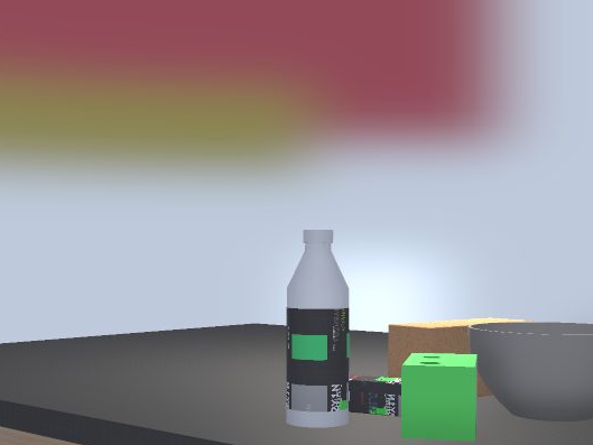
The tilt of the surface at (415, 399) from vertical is 0°.
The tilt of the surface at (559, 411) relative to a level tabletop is 45°.
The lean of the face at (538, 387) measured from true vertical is 30°.
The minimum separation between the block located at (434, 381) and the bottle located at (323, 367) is 5.9 cm.
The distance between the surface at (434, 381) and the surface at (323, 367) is 11.3 cm.
